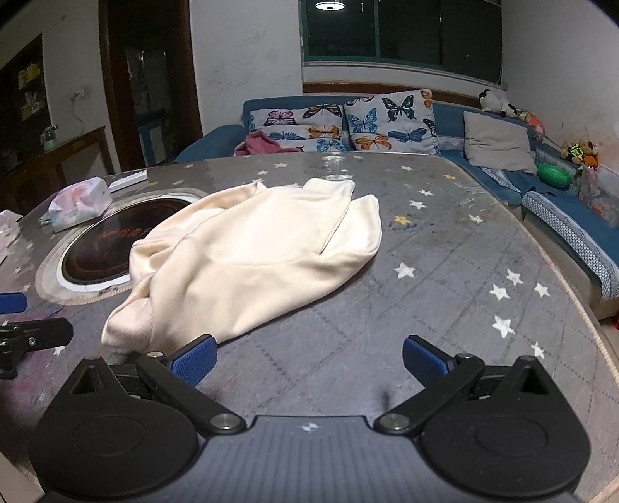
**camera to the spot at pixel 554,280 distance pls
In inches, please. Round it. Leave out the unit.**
9

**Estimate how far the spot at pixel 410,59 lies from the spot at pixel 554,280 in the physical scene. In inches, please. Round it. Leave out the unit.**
109

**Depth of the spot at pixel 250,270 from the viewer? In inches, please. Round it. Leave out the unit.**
8

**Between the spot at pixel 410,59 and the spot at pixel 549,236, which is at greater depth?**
spot at pixel 410,59

